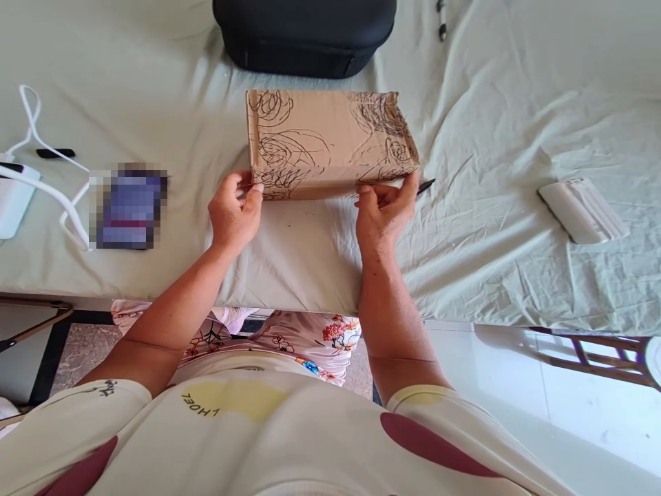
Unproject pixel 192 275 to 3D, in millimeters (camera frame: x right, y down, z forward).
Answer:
(-171, 46, 236)

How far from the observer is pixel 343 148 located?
278 millimetres

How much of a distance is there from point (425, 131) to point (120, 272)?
617 mm

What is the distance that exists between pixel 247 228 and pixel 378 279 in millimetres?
197

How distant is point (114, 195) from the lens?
263mm

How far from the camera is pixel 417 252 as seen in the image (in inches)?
16.36

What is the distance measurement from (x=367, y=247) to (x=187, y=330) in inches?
11.04

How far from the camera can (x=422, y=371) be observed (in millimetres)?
309

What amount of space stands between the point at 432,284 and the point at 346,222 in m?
0.187

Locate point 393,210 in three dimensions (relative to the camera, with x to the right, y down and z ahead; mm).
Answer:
(72, -62, 305)

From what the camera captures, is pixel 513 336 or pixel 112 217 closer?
pixel 112 217

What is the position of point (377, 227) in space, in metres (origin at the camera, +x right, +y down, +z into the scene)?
(0.053, -0.034, 0.305)

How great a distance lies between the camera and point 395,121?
1.043 ft

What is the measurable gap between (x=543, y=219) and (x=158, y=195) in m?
0.666

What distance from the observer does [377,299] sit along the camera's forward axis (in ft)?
1.079

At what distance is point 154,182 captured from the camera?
0.952ft

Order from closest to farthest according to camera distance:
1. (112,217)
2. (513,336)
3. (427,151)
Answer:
(112,217) < (427,151) < (513,336)

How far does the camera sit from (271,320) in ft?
1.467

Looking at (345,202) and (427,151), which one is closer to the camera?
(345,202)

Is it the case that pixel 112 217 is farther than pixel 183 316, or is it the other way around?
pixel 112 217

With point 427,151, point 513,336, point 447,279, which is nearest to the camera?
point 447,279

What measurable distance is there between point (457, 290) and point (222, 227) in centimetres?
39.2

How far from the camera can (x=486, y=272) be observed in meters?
0.452
